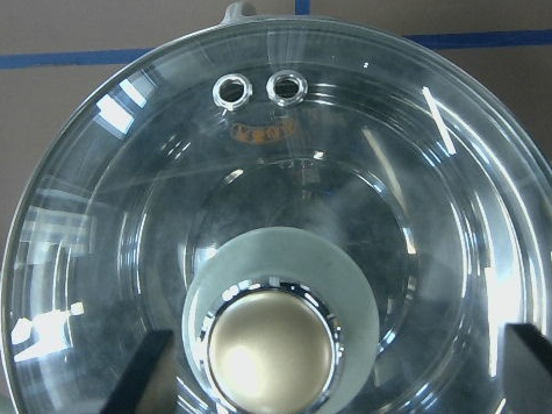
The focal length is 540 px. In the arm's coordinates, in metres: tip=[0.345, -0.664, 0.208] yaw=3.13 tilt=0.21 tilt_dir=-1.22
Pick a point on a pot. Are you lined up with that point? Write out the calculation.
Pot: at (324, 272)
Where the gripper would land: (336, 337)
Gap right in the picture ≈ -0.003 m
Gap up in the picture ≈ 0.017 m
Picture right, in the arm's axes = (cos(yaw), sin(yaw)) = (cos(3.13), sin(3.13)) = (-1.000, 0.012)
Picture up, in the arm's axes = (-sin(yaw), cos(yaw)) = (-0.012, -1.000)
Move = gap right × picture right + gap up × picture up = -0.003 × (-1.000, 0.012) + 0.017 × (-0.012, -1.000) = (0.003, -0.017) m
Goal = tip + move = (0.345, -0.664) + (0.003, -0.017) = (0.348, -0.681) m
Length of the move = √(0.003² + (-0.017)²) = 0.017 m
Lined up (within 0.02 m)? 0.017 < 0.02, so yes
